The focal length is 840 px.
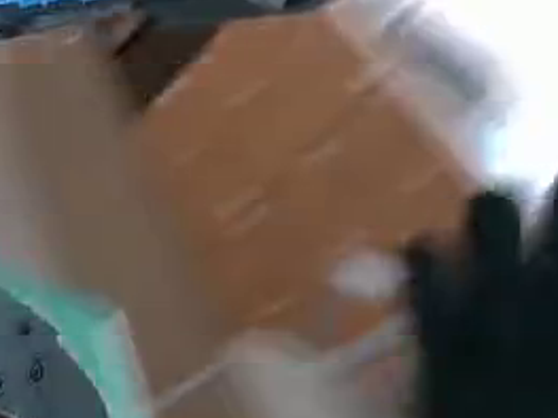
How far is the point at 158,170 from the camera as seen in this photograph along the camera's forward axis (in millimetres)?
2744

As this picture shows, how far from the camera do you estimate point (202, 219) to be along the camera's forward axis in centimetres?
254.8

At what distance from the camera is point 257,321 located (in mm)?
2300

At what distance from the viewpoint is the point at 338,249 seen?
2234mm

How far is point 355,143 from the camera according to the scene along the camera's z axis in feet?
7.617

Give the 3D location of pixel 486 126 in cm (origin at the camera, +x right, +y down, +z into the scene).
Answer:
(55.7, -22.9, 232.6)

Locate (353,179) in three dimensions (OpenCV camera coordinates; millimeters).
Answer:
(194, -83, 2283)

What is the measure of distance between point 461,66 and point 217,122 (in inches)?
30.11

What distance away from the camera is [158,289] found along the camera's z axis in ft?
7.064

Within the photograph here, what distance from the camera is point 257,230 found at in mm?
2414

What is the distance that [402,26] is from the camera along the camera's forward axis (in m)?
2.557

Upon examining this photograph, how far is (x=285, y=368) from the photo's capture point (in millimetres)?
1424

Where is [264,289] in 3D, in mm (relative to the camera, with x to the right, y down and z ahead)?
(-46, 217, 2323)
